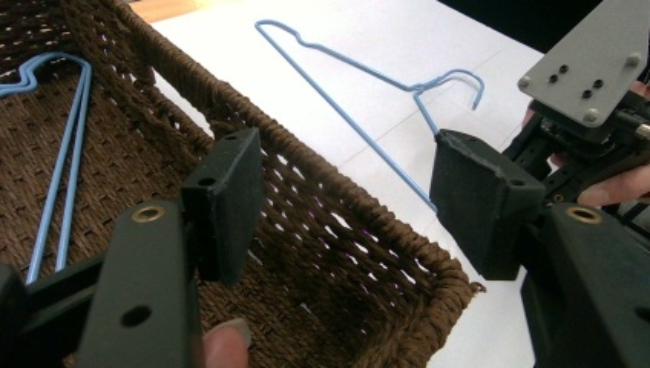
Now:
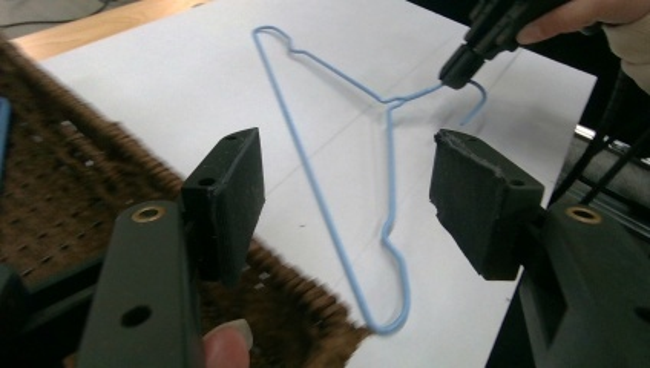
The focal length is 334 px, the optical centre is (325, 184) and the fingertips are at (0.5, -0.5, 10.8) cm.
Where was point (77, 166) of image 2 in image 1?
[150, 131]
